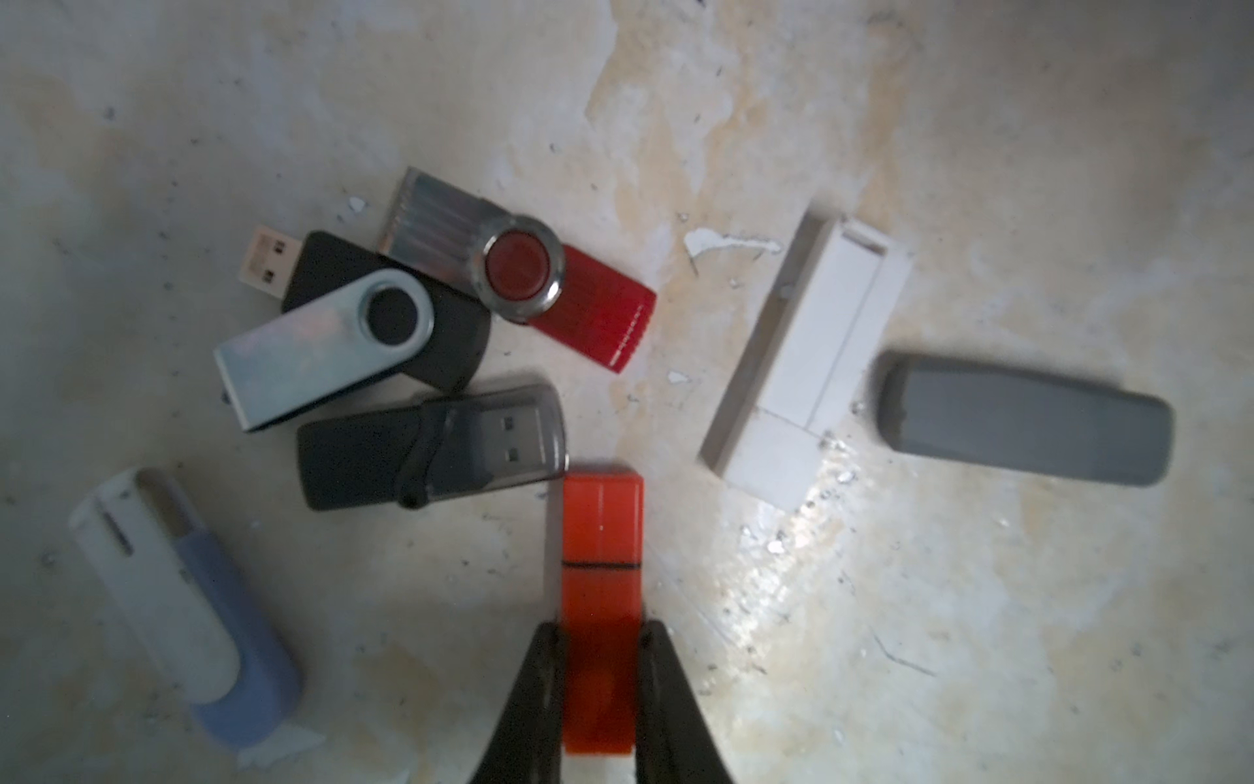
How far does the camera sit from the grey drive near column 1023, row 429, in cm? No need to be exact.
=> About 8cm from the camera.
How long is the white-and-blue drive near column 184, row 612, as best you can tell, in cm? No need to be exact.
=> Around 6cm, longest side.
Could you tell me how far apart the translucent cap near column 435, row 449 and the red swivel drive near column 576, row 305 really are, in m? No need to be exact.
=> Roughly 0.04m in a straight line.
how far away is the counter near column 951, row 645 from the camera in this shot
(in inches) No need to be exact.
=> It's roughly 4in from the lens.
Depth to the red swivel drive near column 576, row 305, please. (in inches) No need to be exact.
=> 3in or so.
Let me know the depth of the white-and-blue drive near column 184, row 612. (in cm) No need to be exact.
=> Looks like 9cm.
